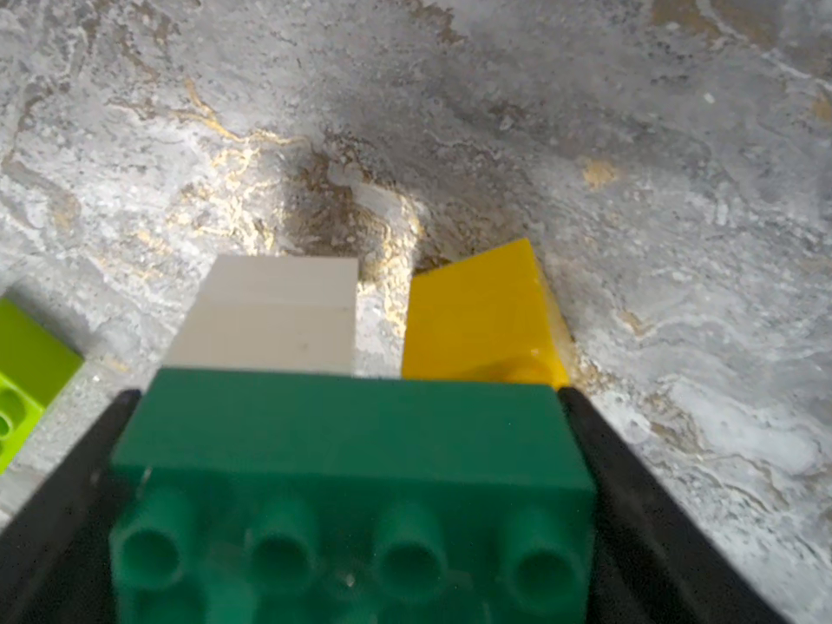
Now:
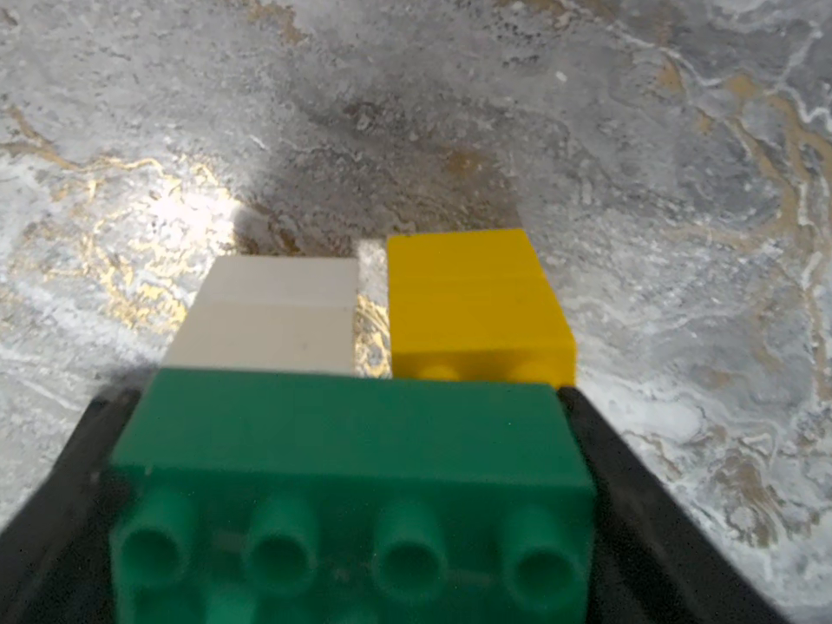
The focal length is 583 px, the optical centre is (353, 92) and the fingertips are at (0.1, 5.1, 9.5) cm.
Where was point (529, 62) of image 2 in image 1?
[678, 82]
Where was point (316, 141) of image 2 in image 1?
[458, 136]
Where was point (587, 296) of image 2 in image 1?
[711, 315]
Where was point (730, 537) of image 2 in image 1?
out of view
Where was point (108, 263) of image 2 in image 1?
[252, 227]
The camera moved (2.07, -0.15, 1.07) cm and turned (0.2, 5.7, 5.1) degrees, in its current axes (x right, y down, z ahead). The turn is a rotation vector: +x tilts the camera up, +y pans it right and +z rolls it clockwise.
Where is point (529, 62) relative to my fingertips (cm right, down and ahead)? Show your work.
Match in image 1: (678, 82)
Lens distortion: small
With the camera's turn undone = (678, 82) rotated by (-0.2, -5.7, -5.1) degrees = (604, 59)
Parallax in x = 604 - 529 = 75 px
Pixels from centre = 604 - 353 = 251 px
Depth = (focal length * move right - pixels from centre * move ahead) / parallax = (583 * 2.07 - 251 * 1.07) / 75 = (1206.81 - 268.57) / 75 = 938.24 / 75 = 12.5 cm
Right of the camera = (x - centre x) * depth / focal length = (529 - 353) * 12.5 / 583 = 3.8 cm
Down from the camera = (y - centre y) * depth / focal length = (62 - 92) * 12.5 / 583 = -0.6 cm
From the fingertips = (right, down, depth) - fingertips = (3.8, -0.6, 12.5) - (0.1, 5.1, 9.5) = (3.7, -5.7, 3.0) cm
Between the fingers? no
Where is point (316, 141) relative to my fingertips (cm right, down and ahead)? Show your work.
Match in image 1: (458, 136)
Lens distortion: small
With the camera's turn undone = (458, 136) rotated by (-0.2, -5.7, -5.1) degrees = (403, 131)
Parallax in x = 403 - 316 = 87 px
Pixels from centre = 403 - 353 = 50 px
Depth = (focal length * move right - pixels from centre * move ahead) / parallax = (583 * 2.07 - 50 * 1.07) / 87 = (1206.81 - 53.5) / 87 = 1153.31 / 87 = 13.3 cm
Right of the camera = (x - centre x) * depth / focal length = (316 - 353) * 13.3 / 583 = -0.8 cm
Down from the camera = (y - centre y) * depth / focal length = (141 - 92) * 13.3 / 583 = 1.1 cm
From the fingertips = (right, down, depth) - fingertips = (-0.8, 1.1, 13.3) - (0.1, 5.1, 9.5) = (-0.9, -4.0, 3.8) cm
Between the fingers? no
